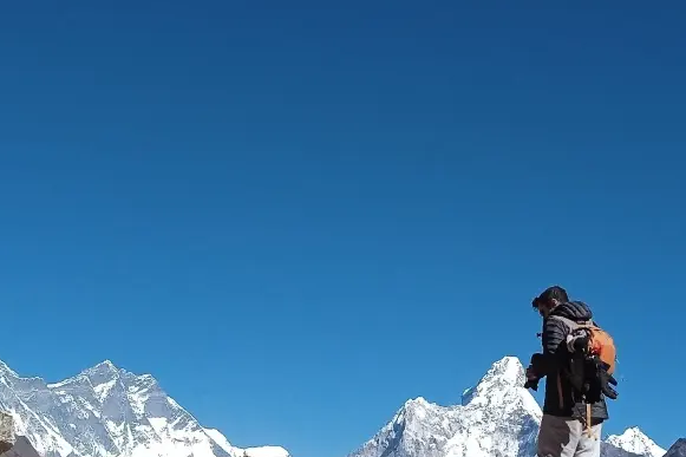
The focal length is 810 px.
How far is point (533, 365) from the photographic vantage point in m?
9.89

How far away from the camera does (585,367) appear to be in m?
9.31

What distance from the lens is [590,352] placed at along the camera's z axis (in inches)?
365

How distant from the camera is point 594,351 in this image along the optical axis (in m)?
9.28

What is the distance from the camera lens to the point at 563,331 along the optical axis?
9.67 metres

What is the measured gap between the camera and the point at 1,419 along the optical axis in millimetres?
10444

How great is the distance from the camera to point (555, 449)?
949 centimetres

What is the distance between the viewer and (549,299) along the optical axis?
10.5 m

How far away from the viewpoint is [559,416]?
954 centimetres
